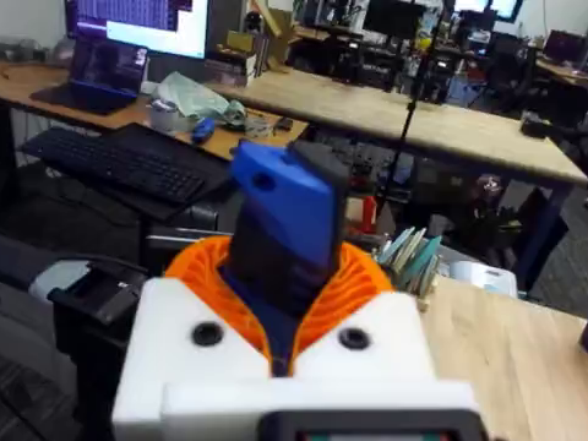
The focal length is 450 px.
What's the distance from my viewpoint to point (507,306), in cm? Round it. 77 centimeters
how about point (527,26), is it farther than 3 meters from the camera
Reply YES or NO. YES
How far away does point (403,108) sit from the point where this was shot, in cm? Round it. 225 centimeters
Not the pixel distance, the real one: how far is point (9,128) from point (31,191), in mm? 394 millimeters
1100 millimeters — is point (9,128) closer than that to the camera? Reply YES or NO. NO
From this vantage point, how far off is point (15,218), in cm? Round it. 226 centimeters
